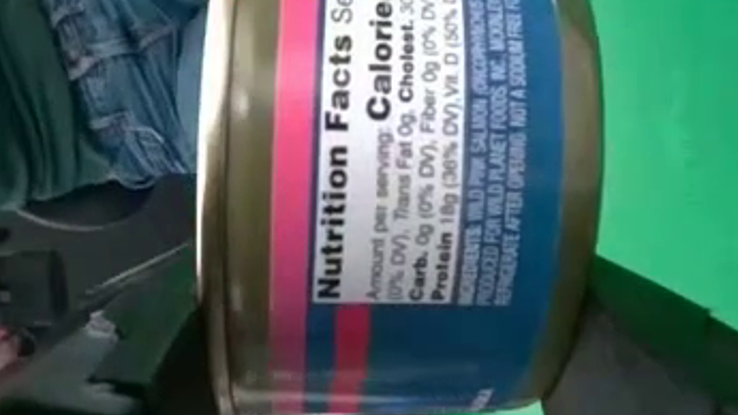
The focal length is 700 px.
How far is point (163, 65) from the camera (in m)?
0.82
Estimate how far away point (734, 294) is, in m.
0.23
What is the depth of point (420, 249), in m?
0.08
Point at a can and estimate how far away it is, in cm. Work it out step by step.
Position in the image: (401, 105)
Endpoints: (201, 149), (602, 162)
Size in pixels = sqrt((602 - 201)**2 + (162 - 149)**2) = 401 px
Real size ~ 4.6 cm
Distance = focal length * real size / size in pixels = 700 * 4.6 / 401 = 8.0 cm
